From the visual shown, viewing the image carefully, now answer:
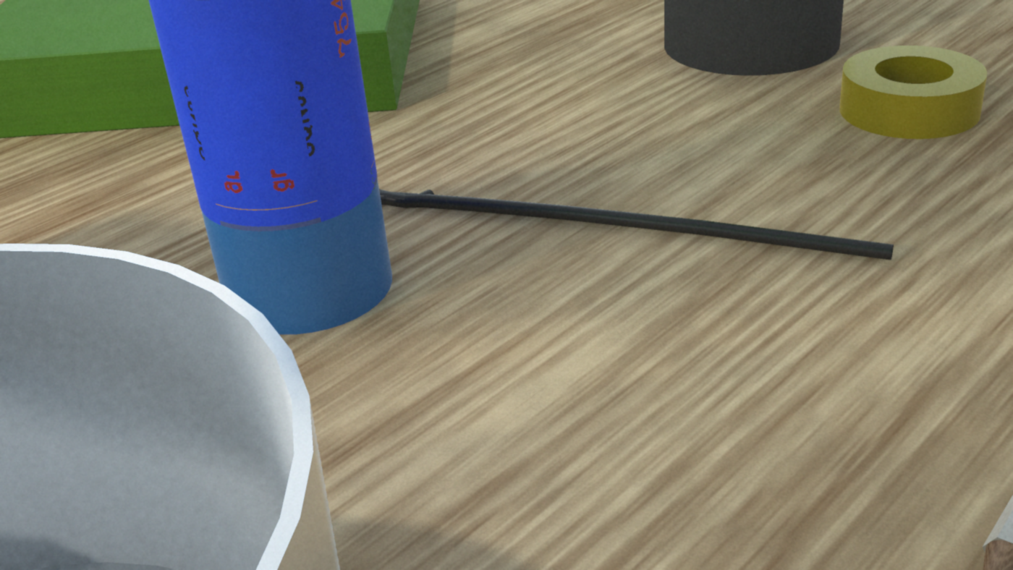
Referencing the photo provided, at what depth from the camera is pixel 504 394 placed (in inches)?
13.43

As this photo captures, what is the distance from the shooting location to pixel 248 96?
13.10 inches

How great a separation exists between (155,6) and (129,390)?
0.433ft

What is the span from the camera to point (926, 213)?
414 millimetres

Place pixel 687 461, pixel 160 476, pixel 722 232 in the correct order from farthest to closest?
pixel 722 232 > pixel 687 461 > pixel 160 476

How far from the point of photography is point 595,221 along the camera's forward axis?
42.5cm

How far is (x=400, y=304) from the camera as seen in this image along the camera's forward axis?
1.275ft

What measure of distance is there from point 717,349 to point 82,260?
0.195 metres

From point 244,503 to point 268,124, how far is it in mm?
130

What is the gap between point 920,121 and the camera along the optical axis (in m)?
0.463

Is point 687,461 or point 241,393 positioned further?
point 687,461

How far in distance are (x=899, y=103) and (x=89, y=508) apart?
347 millimetres

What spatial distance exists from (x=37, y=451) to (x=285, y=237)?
11.3cm

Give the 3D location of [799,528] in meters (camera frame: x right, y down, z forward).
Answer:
(0.074, 0.062, 0.285)

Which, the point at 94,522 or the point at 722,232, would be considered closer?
the point at 94,522

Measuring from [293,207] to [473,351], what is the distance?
7.3 cm

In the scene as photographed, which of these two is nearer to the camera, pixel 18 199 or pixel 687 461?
pixel 687 461

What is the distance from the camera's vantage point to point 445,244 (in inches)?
16.61

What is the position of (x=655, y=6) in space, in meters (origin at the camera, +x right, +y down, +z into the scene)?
(0.084, -0.158, 0.635)

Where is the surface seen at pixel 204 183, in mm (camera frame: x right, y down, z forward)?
(-96, -32, 358)

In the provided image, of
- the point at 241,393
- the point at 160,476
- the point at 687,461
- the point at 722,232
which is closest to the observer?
the point at 241,393

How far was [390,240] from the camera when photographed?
42.8cm

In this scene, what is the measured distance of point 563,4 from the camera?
650mm
